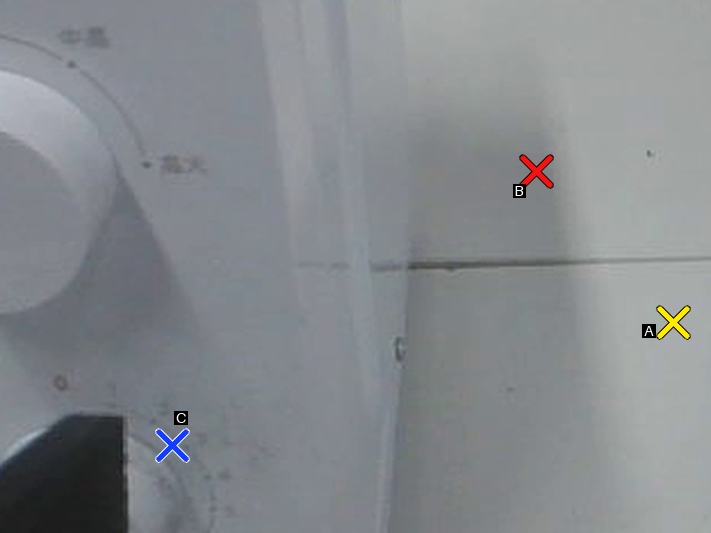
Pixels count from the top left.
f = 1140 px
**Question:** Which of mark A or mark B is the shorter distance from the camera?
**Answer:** mark A

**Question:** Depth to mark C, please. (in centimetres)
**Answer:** 22.9

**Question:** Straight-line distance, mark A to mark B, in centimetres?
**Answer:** 13.9

